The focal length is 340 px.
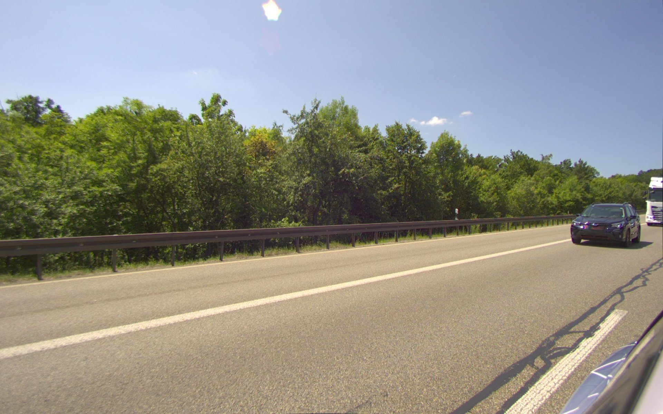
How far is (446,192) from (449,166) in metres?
2.22

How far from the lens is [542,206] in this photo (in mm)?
49396

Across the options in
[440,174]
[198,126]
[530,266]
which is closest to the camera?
[530,266]

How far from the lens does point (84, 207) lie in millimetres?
14959

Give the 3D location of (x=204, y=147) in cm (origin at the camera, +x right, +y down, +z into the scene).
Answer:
(-647, -281, 1813)

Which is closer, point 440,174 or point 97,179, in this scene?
point 97,179

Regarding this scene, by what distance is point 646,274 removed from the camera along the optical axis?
779 cm

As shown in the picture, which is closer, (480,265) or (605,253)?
(480,265)

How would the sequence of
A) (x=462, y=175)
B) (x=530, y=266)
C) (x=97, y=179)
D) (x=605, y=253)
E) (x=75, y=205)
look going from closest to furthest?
1. (x=530, y=266)
2. (x=605, y=253)
3. (x=75, y=205)
4. (x=97, y=179)
5. (x=462, y=175)

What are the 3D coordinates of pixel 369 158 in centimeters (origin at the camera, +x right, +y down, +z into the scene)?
(286, -288, 2308)

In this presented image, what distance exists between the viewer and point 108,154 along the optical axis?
54.3 ft

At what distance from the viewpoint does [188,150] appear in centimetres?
1576

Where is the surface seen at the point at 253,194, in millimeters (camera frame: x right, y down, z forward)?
(-4156, -456, 19270)

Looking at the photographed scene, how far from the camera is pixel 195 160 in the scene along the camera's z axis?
15861 millimetres

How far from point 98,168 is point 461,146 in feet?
90.2

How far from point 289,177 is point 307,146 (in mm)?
2665

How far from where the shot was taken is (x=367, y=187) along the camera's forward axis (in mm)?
22203

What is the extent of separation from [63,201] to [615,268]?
18.9 metres

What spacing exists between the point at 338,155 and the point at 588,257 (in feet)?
41.0

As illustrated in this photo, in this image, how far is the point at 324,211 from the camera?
2253 cm

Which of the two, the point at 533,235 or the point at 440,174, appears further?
the point at 440,174

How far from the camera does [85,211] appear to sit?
583 inches

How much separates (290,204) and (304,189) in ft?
6.17
